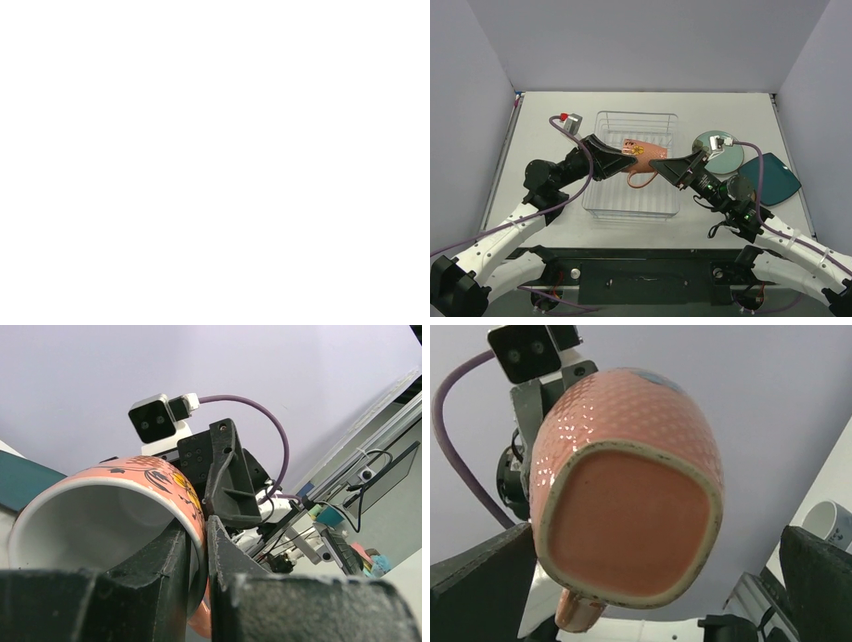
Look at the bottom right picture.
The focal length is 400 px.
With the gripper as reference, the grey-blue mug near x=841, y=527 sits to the right.
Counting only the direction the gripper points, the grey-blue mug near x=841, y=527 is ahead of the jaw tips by 0.19 metres.
